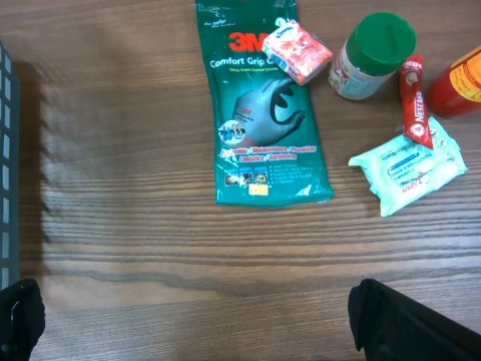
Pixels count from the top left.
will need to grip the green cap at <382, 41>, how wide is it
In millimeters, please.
About 71 mm across.
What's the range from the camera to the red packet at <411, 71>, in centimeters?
It's about 41 cm away.
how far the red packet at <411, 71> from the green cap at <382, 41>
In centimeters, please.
Around 10 cm.
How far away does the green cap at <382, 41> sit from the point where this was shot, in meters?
Looks like 0.35 m.
